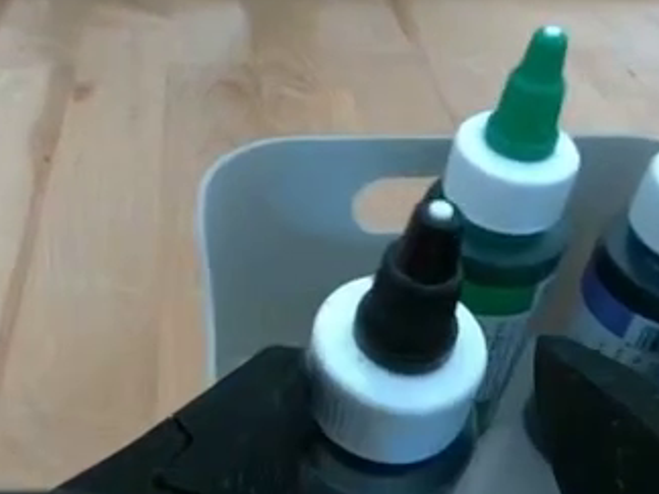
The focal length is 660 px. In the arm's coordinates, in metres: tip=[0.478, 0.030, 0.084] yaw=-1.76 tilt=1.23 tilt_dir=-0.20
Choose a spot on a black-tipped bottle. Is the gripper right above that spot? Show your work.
Black-tipped bottle: at (391, 389)
Going straight down, the gripper lands at: (423, 359)
Gap right in the image ≈ -0.007 m
Gap up in the image ≈ -0.013 m
Image right, in the arm's axes = (cos(yaw), sin(yaw)) = (cos(-1.76), sin(-1.76)) = (-0.188, -0.982)
Image up, in the arm's axes = (-sin(yaw), cos(yaw)) = (0.982, -0.188)
Move = gap right · image right + gap up · image up = -0.007 · (-0.188, -0.982) + (-0.013) · (0.982, -0.188) = (-0.011, 0.009) m
New position = tip + move = (0.478, 0.030) + (-0.011, 0.009) = (0.467, 0.039) m
Distance to move = √((-0.011)² + 0.009²) = 0.014 m
Lined up (within 0.02 m)? 0.014 < 0.02, so yes
